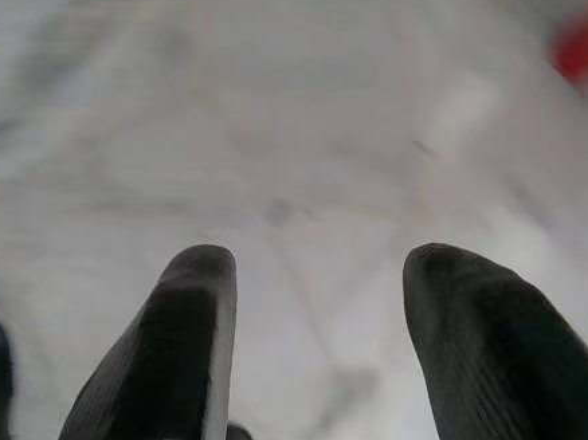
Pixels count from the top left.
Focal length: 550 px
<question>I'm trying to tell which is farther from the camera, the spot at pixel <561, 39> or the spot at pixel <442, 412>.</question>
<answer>spot at pixel <561, 39></answer>
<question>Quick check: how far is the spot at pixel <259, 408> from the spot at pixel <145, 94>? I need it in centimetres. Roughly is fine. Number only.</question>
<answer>47</answer>
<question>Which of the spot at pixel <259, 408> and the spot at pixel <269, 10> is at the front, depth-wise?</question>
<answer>spot at pixel <259, 408></answer>
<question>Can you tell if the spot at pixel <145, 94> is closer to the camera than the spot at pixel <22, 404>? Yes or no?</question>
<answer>No</answer>
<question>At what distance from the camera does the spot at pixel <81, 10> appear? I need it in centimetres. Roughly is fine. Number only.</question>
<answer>80</answer>
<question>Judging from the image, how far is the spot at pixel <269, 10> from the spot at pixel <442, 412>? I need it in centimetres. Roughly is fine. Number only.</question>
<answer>84</answer>
